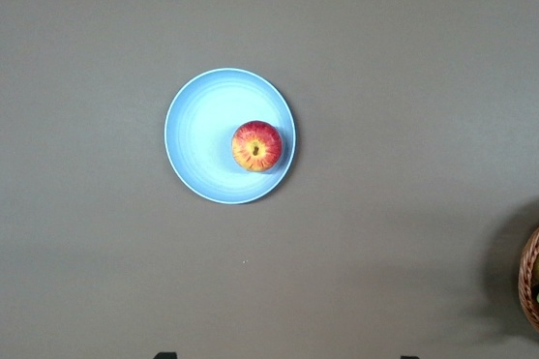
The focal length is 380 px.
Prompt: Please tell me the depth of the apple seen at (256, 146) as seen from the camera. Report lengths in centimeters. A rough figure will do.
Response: Approximately 52 centimeters.

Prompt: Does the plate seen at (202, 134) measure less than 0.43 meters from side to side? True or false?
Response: True.

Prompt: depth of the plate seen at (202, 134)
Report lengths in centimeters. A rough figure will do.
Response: Approximately 58 centimeters.

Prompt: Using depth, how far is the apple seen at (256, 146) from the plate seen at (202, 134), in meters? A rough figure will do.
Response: Approximately 0.11 meters.

